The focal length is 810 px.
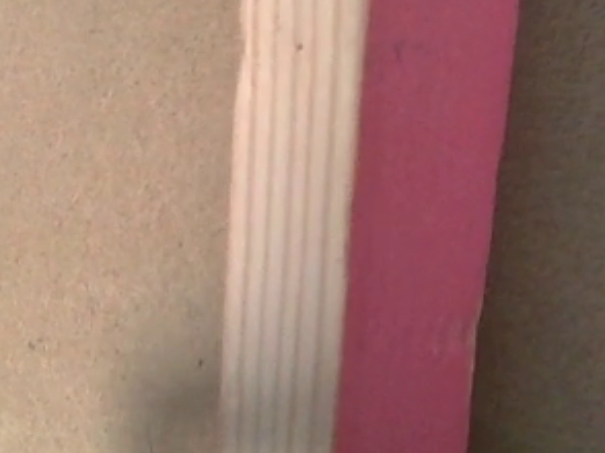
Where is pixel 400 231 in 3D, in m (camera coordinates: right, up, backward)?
(0.009, -0.001, -0.073)

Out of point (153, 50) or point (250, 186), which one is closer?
point (250, 186)

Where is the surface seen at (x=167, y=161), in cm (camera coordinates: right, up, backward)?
(-2.0, 1.0, -12.0)

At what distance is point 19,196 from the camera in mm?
150

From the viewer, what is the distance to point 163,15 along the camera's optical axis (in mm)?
117

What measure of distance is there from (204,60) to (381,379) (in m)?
0.056

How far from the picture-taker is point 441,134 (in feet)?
0.244

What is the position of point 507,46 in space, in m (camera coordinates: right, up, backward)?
(0.019, 0.017, -0.077)

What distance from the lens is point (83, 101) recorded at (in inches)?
5.23

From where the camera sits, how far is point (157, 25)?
0.118m

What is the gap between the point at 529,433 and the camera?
87 mm

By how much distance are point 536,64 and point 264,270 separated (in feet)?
0.114

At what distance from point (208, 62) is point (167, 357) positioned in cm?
4.6

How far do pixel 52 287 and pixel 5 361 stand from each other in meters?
0.028

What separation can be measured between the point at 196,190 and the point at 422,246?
49 mm

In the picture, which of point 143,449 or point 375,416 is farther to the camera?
point 143,449

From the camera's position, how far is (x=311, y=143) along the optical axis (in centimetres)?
7.2

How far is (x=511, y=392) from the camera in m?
0.089

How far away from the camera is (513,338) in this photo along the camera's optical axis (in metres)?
0.088

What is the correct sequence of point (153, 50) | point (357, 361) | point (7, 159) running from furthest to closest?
1. point (7, 159)
2. point (153, 50)
3. point (357, 361)

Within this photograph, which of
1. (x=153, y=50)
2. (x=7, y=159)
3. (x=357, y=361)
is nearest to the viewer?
(x=357, y=361)

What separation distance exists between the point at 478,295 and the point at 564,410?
0.63 inches

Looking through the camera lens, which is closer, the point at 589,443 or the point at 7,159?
the point at 589,443
